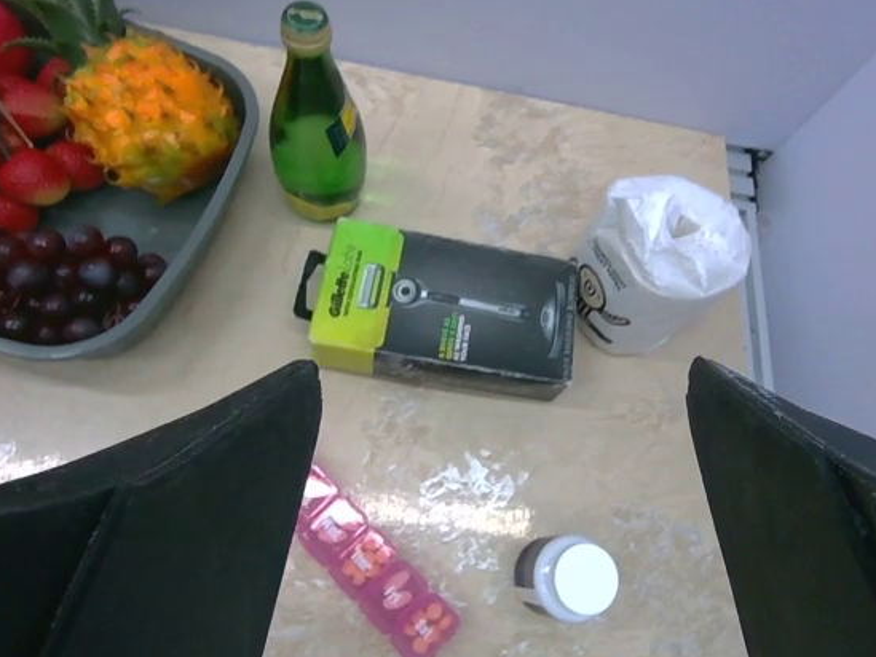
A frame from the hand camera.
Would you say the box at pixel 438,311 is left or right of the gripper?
Left

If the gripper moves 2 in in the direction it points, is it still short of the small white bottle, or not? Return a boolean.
False

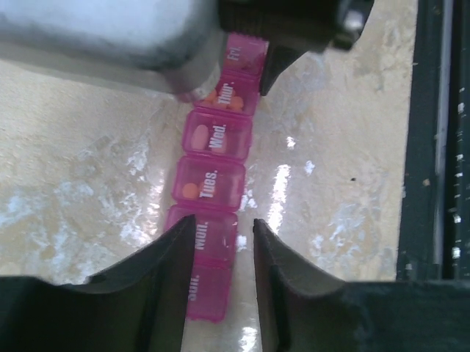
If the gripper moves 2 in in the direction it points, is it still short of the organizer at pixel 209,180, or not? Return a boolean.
False

